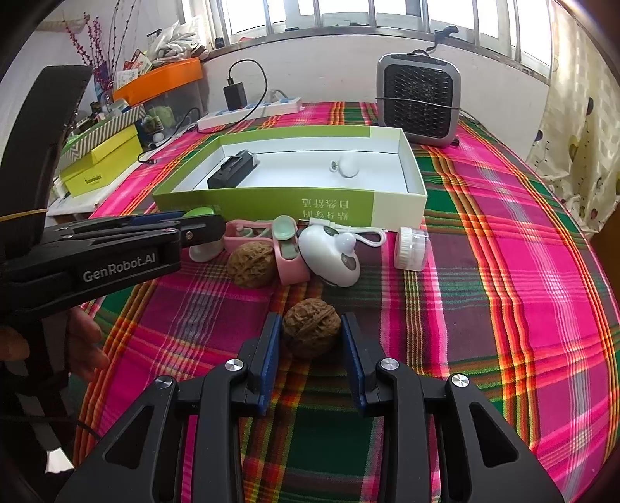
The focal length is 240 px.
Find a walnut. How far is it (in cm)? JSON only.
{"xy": [313, 322], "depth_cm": 10.8}
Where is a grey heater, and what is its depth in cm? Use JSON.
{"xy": [418, 88], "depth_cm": 22.1}
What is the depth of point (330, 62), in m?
0.456
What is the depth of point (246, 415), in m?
0.066
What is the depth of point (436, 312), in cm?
12.4
